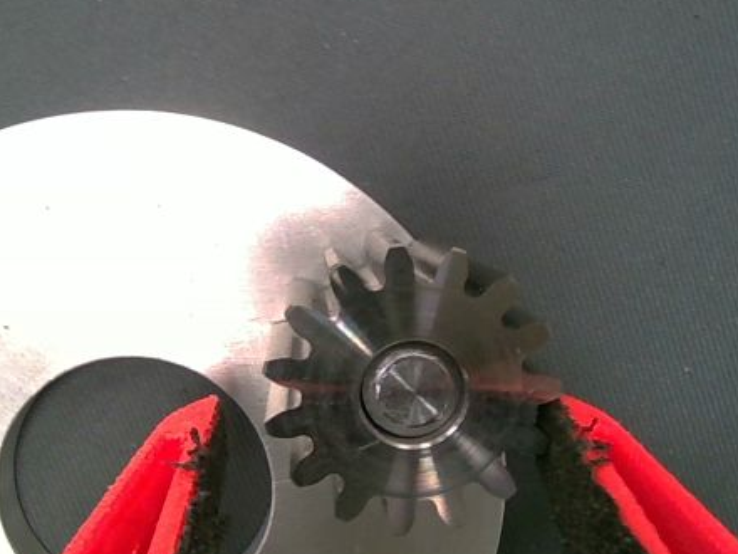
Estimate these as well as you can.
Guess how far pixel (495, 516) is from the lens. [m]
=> 0.122
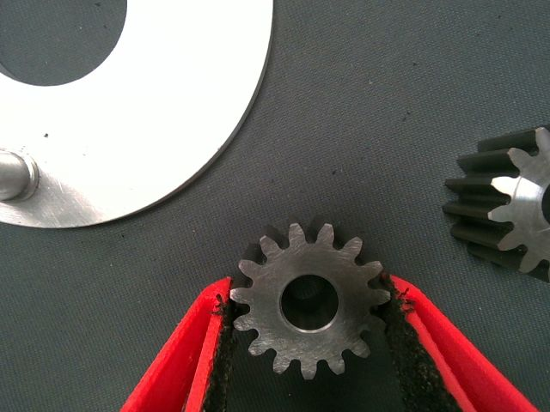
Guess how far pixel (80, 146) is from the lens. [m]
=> 0.099
